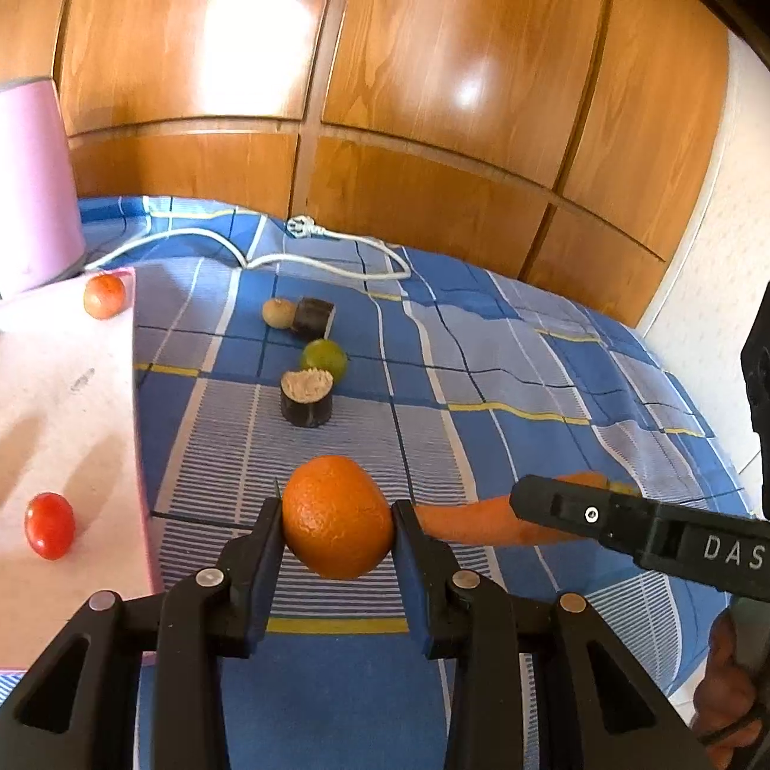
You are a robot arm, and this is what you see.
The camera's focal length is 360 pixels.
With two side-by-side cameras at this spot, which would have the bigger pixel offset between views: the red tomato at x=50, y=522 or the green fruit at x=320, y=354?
the red tomato
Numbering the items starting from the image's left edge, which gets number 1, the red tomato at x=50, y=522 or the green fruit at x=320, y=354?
the red tomato
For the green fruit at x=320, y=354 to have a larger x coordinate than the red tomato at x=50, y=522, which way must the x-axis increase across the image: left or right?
right
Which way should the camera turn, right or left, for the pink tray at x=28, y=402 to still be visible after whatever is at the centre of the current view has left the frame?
left
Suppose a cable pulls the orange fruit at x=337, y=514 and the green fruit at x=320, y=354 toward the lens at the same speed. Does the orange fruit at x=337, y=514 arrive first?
yes
